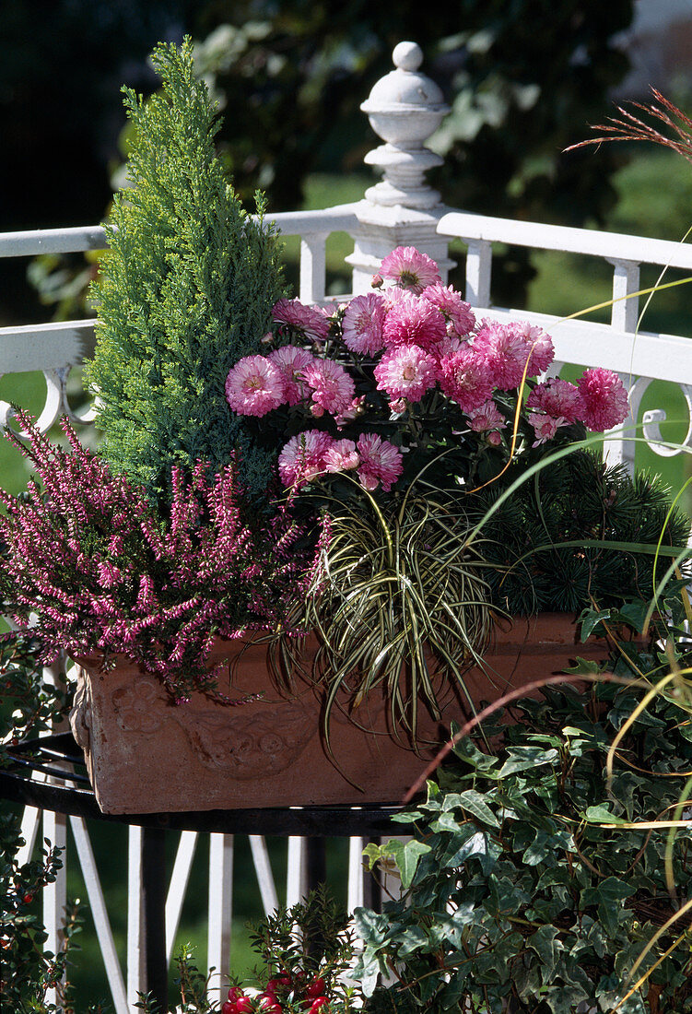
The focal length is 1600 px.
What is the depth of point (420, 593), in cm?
139.9
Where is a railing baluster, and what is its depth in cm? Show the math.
Position in the image: (627, 324)
Edges: (625, 262), (627, 468)
Size in pixels = √((627 − 625)² + (468 − 262)²) = 206 px
True size ≈ 22.6 cm
Depth = focal length × true size / size in pixels = 1600 × 22.6 / 206 = 175.5 cm
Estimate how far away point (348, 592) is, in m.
1.42
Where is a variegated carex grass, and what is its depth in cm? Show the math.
Position in the image: (394, 608)
Edges: (327, 748), (433, 497)
Size in pixels = √((433 − 327)² + (748 − 497)²) = 272 px
True size ≈ 24.2 cm
Depth = focal length × true size / size in pixels = 1600 × 24.2 / 272 = 142.4 cm
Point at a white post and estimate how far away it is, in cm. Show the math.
Position in the image: (401, 170)
Edges: (369, 290), (411, 42)
Size in pixels = √((411 − 369)² + (290 − 42)²) = 252 px
True size ≈ 30.3 cm
Depth = focal length × true size / size in pixels = 1600 × 30.3 / 252 = 192.4 cm
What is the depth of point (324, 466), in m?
1.43
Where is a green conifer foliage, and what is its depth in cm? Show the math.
Position in the image: (180, 294)
Edges: (167, 497), (187, 39)
Size in pixels = √((187 − 167)² + (497 − 39)²) = 458 px
True size ≈ 41.7 cm
Depth = focal length × true size / size in pixels = 1600 × 41.7 / 458 = 145.7 cm
